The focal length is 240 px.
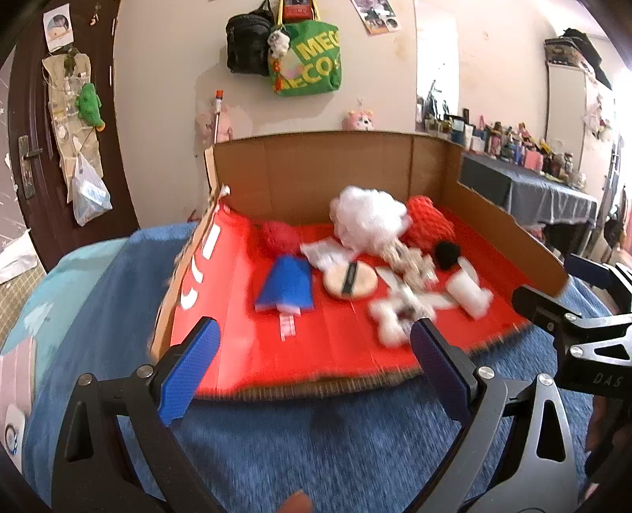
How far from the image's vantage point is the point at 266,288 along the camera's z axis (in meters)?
0.23

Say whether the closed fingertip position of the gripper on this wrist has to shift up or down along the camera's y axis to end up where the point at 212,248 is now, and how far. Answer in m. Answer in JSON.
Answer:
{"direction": "up", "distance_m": 0.039}

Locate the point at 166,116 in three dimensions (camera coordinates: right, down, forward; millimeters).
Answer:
(-796, -733, 986)

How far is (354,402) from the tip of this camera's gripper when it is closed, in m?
0.08

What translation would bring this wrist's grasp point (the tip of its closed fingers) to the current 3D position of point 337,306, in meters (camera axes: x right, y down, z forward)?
(0.023, 0.016, 0.092)

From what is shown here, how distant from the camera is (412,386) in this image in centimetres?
15.2

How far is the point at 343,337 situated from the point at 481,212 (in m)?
0.26

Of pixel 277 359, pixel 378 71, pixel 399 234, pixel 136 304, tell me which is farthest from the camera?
pixel 378 71

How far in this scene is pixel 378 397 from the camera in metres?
0.15

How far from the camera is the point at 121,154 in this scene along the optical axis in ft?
3.42

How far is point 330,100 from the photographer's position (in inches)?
41.62

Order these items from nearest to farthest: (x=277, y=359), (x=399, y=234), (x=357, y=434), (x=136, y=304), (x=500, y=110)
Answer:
1. (x=357, y=434)
2. (x=277, y=359)
3. (x=136, y=304)
4. (x=399, y=234)
5. (x=500, y=110)

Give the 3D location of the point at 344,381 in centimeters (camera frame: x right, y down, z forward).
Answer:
(1.8, 7.6, 12.8)

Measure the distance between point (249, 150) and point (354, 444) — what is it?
0.33 m

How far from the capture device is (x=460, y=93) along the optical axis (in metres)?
1.03

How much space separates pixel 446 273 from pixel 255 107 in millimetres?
1171

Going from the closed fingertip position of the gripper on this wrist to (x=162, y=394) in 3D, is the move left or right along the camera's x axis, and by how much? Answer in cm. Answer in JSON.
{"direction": "left", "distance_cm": 4.7}

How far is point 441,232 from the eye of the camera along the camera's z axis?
0.907 feet

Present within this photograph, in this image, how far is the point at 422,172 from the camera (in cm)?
33.6

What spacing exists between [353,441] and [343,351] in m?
0.07

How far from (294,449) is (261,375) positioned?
0.06 m

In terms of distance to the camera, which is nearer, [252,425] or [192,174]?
[252,425]

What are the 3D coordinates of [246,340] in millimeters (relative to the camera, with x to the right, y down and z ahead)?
(-56, 74, 189)

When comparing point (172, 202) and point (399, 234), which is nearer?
point (399, 234)

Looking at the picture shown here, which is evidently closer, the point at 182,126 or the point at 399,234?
the point at 399,234

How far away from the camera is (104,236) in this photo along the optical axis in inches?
37.48

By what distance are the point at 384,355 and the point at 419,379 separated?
1.39 inches
